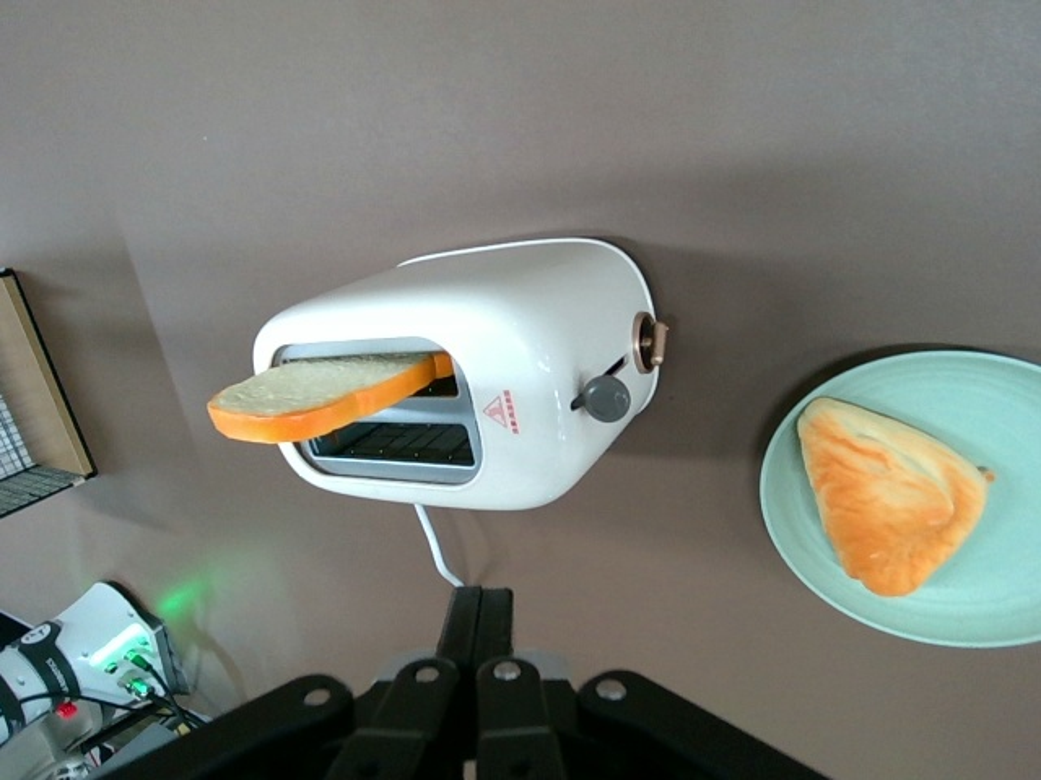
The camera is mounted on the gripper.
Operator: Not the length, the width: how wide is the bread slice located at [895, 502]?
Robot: approximately 111 mm
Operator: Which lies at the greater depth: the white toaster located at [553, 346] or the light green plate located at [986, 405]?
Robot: the light green plate
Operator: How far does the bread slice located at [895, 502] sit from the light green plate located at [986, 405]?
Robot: approximately 76 mm
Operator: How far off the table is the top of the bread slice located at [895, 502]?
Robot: approximately 48 mm
